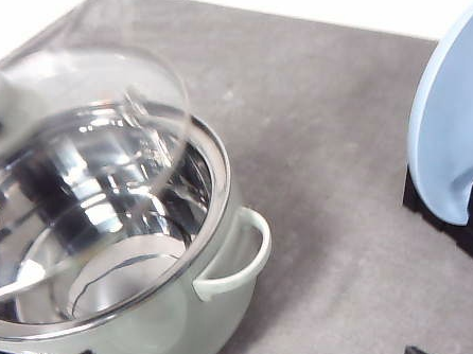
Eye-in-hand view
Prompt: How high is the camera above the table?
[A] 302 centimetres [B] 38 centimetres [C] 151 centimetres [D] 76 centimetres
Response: B

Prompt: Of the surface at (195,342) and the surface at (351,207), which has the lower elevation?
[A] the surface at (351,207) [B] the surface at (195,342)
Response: A

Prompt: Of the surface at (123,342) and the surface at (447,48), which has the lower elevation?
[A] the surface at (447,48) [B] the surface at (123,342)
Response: B

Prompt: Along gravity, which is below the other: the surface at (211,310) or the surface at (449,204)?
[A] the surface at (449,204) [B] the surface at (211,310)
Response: A

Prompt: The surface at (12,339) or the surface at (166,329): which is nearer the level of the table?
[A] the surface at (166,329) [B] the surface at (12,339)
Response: A

